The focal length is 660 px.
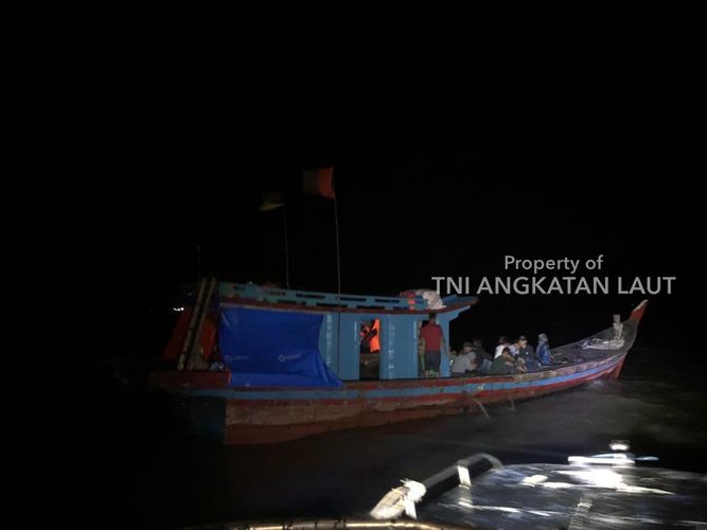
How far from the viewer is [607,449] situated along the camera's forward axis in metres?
10.9

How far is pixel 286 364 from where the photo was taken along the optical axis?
10.7 m

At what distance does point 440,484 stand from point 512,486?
1.33 ft

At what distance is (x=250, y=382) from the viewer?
10033mm

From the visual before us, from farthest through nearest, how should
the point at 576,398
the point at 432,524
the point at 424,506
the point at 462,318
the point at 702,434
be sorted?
the point at 462,318, the point at 576,398, the point at 702,434, the point at 424,506, the point at 432,524

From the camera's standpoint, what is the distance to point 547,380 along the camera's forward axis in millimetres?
14928

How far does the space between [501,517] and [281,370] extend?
7.65 m

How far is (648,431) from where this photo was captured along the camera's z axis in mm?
12475

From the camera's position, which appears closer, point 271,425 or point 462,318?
point 271,425

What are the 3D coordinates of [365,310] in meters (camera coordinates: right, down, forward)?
(0.21, 0.83, 12.06)

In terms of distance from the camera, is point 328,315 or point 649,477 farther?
point 328,315

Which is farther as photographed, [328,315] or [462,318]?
[462,318]

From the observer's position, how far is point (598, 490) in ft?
11.8

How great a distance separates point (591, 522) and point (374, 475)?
6042 mm

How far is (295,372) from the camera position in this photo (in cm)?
1068

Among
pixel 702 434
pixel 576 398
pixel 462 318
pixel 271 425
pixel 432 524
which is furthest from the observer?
pixel 462 318

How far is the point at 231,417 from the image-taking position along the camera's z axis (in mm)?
9787

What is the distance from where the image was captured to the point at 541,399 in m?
15.1

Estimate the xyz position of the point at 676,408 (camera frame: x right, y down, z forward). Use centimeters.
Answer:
(734, 327, 1514)

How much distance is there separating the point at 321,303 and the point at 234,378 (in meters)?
2.22

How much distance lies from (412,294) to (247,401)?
15.7 feet

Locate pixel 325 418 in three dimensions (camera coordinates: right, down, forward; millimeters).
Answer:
(-452, 2502, 10783)

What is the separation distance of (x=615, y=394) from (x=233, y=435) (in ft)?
35.4
